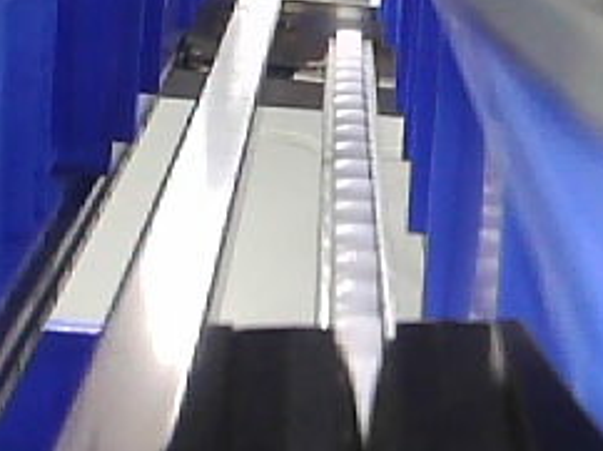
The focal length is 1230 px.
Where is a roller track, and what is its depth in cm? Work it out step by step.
Position in the image: (352, 190)
Opposite edges: (320, 231), (384, 231)
Size in the image = 384 − 320 = 64 px
True size ≈ 3.4 cm
Depth = focal length × true size ÷ size in the image = 1230 × 3.4 ÷ 64 = 65.3 cm
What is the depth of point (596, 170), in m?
0.233
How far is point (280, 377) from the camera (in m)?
0.108
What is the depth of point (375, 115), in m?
0.824
